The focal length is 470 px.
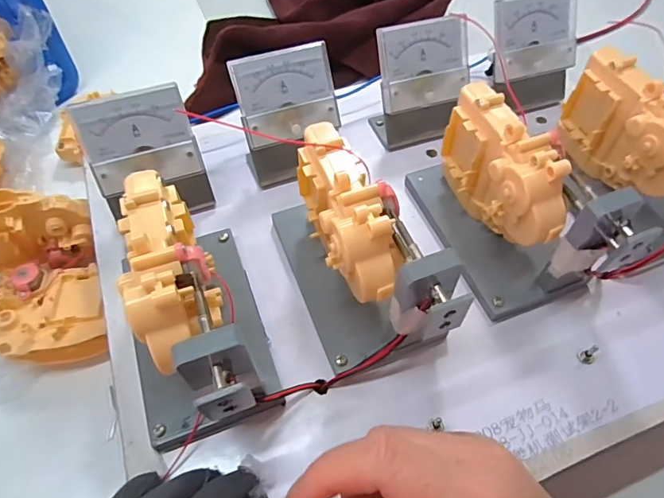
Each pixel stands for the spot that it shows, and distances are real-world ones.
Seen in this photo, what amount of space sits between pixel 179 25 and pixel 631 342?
583 mm

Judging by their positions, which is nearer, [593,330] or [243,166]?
[593,330]

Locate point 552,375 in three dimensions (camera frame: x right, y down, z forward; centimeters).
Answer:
(12.3, 7.0, 25.8)

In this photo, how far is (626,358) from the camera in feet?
0.86

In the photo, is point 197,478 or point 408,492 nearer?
point 408,492

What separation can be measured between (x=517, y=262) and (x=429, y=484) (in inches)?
6.62

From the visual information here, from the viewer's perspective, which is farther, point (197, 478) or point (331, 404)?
point (331, 404)

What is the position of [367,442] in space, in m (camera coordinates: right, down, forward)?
(0.014, 0.073, 0.175)

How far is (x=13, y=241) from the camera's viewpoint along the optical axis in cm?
33.9

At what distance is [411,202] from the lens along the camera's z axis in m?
0.33

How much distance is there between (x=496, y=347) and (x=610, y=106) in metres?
0.17

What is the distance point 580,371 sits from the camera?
25.9 cm

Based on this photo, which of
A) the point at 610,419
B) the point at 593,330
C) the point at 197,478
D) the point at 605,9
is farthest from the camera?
the point at 605,9

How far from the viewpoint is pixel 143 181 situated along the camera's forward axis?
0.24 m

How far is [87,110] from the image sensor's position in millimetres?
277

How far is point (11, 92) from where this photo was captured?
45.9 centimetres

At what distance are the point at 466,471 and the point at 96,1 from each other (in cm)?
68.1

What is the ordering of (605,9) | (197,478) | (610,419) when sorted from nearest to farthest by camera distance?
(197,478) → (610,419) → (605,9)

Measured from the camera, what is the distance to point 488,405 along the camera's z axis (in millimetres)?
250

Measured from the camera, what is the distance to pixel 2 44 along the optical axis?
433 mm

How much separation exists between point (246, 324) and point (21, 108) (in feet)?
1.17

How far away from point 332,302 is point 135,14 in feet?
1.69

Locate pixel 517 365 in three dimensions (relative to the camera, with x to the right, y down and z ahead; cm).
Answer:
(10.5, 6.6, 26.2)
